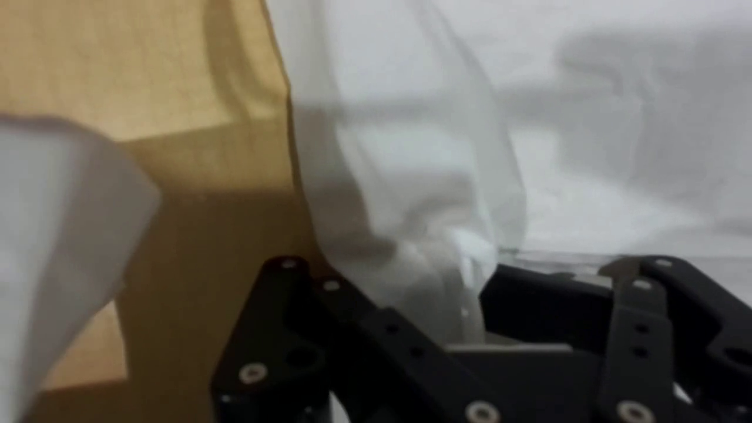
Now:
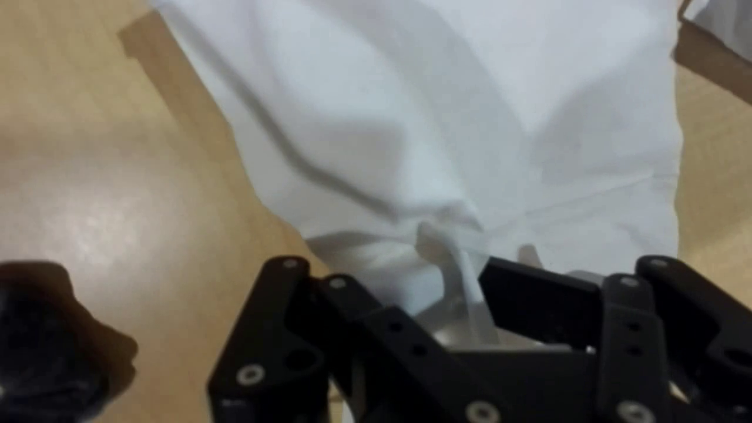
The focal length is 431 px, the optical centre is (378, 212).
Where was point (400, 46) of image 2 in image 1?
out of view
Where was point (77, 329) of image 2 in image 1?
out of view
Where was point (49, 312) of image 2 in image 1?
out of view
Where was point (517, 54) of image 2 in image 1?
out of view
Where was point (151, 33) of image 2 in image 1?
out of view
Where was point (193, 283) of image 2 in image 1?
out of view
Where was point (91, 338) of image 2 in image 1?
out of view
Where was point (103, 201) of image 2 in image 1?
out of view
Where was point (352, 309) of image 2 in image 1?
on the gripper
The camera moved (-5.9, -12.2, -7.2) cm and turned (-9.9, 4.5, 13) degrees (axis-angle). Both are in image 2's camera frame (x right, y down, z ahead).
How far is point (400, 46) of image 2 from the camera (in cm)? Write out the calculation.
Match in image 1: out of view, so can't triangulate
Depth by eye ~ 15.6 cm
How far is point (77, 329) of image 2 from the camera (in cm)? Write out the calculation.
Match in image 1: out of view, so can't triangulate
Depth by eye ~ 18.4 cm
